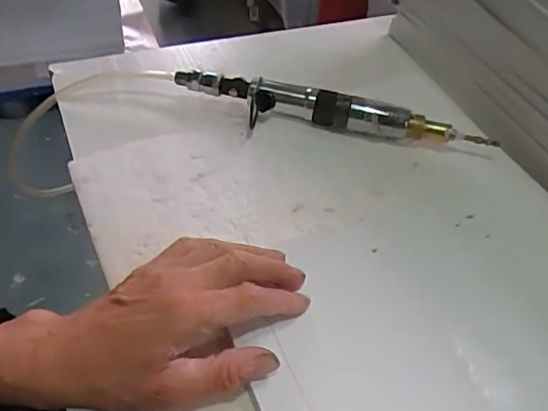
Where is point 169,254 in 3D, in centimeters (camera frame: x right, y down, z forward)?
(-7.2, 3.4, 37.5)

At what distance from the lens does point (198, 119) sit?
562 mm

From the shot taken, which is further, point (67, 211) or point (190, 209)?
point (67, 211)

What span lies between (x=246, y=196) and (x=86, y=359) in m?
0.21

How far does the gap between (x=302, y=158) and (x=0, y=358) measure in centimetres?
30.4

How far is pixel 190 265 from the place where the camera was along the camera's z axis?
0.36m

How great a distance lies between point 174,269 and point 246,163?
0.18 m

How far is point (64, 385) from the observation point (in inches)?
12.17

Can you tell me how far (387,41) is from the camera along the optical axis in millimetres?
712

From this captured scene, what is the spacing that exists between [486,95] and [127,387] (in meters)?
0.47

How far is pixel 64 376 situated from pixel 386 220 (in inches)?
10.82

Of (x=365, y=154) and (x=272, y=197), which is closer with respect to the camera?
(x=272, y=197)

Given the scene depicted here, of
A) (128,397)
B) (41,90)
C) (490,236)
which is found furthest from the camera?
(41,90)

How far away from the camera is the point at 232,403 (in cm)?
34.4

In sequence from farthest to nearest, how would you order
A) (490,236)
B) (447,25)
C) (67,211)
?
1. (67,211)
2. (447,25)
3. (490,236)

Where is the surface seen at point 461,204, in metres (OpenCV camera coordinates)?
(0.162, -0.001, 0.467)

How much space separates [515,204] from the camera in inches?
18.54

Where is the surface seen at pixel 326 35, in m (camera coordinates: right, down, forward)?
(0.070, -0.228, 0.727)

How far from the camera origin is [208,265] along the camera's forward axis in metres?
0.35

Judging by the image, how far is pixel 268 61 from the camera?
722 millimetres

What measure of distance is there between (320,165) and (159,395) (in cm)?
26.8

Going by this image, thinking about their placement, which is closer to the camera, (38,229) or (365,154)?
(365,154)

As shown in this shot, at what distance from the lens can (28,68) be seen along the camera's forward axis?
69.59 inches
